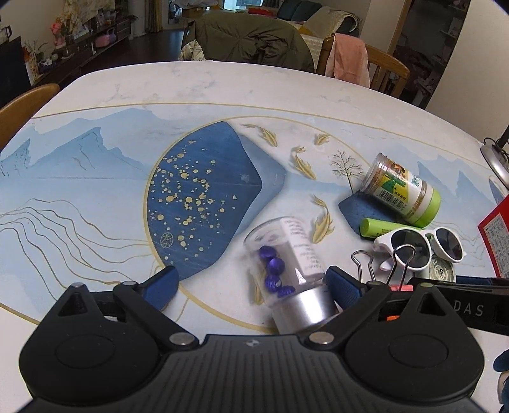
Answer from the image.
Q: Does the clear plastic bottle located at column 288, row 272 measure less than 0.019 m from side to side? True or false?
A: false
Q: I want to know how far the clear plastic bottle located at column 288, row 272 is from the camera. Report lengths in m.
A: 0.127 m
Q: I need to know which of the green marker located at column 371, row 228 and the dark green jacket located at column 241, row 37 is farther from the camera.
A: the dark green jacket
